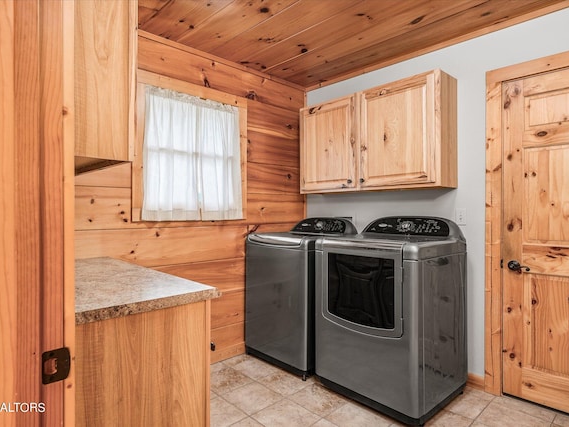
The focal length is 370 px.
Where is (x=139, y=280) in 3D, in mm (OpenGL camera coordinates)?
(-581, -268, -1471)

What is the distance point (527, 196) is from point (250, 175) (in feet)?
6.54

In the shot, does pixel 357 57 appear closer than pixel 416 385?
No

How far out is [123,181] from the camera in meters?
2.44

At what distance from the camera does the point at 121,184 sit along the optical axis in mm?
2433

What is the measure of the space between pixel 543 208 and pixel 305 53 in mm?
1945

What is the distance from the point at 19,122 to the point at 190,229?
7.43 ft

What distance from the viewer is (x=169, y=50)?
265 cm

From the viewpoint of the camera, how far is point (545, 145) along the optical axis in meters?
2.30

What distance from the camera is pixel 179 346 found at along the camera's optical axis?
4.10 feet

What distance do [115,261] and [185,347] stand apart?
104 centimetres

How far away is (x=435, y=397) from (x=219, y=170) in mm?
2096

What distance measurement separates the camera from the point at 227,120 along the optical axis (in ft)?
9.73

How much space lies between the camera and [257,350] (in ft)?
9.83

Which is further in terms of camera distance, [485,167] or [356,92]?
[356,92]

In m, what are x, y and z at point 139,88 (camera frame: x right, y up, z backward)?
(-0.98, 0.84, -2.49)

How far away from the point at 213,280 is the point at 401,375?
152 centimetres

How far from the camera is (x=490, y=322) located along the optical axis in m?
2.49

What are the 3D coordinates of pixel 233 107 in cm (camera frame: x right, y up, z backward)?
(-42, 86, -302)

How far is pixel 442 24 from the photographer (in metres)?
2.46

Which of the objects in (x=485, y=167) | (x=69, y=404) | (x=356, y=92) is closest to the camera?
(x=69, y=404)

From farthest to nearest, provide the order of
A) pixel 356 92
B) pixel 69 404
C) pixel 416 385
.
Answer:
1. pixel 356 92
2. pixel 416 385
3. pixel 69 404

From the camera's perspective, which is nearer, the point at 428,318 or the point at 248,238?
the point at 428,318
